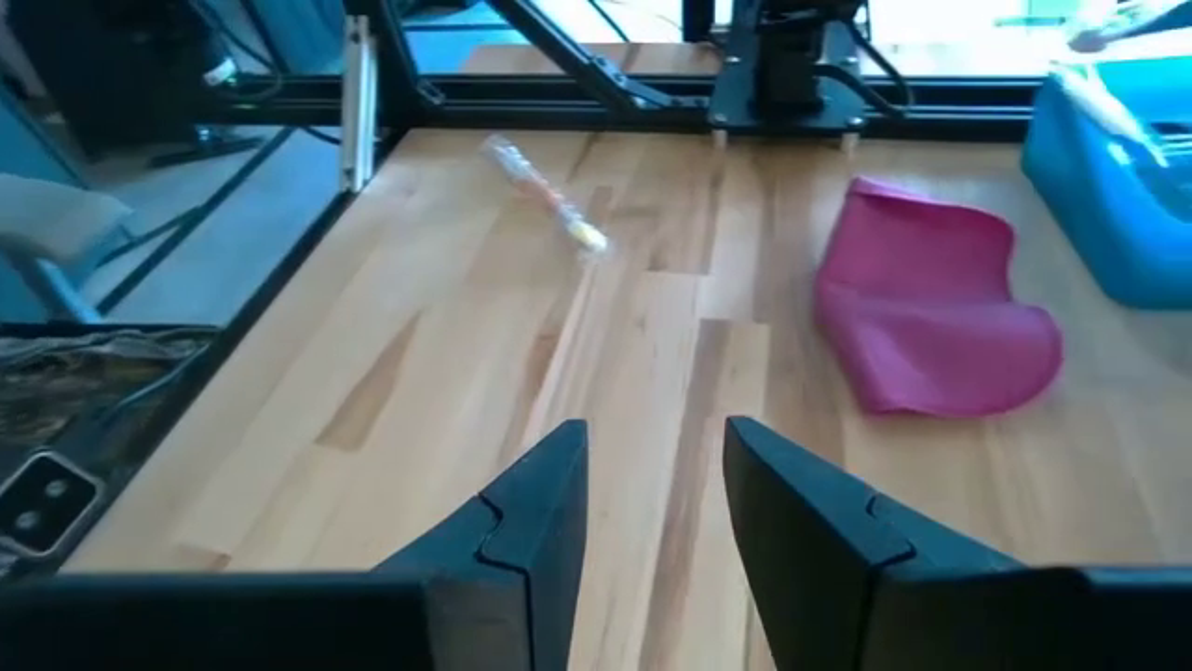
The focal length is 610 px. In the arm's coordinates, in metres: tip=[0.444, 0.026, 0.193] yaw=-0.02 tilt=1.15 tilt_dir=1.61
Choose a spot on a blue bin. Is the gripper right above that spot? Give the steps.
Blue bin: at (1120, 211)
Going straight down, the gripper lands: below the image
Offset right in the image ≈ 0.272 m
Offset up in the image ≈ 0.237 m
Image right, in the arm's axes = (cos(yaw), sin(yaw)) = (cos(-0.02), sin(-0.02)) = (1.000, -0.020)
Image up, in the arm's axes = (-sin(yaw), cos(yaw)) = (0.020, 1.000)
Move = offset right × image right + offset up × image up = 0.272 × (1.000, -0.020) + 0.237 × (0.020, 1.000) = (0.277, 0.232) m
Goal = tip + move = (0.444, 0.026) + (0.277, 0.232) = (0.721, 0.258) m
Distance to move = √(0.277² + 0.232²) = 0.361 m
Lined up (within 0.02 m)? 0.361 ≥ 0.02, so no
